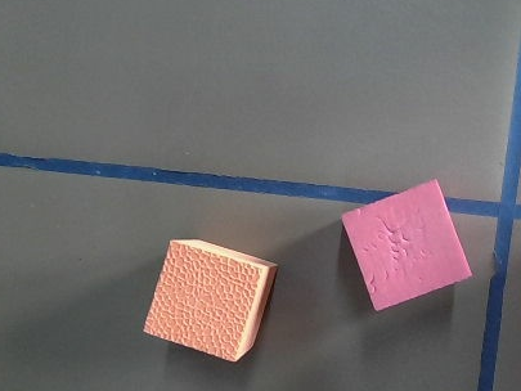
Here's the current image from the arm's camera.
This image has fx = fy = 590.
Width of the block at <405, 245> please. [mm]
Roughly 59mm.
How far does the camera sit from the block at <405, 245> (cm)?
Close to 34.8cm.
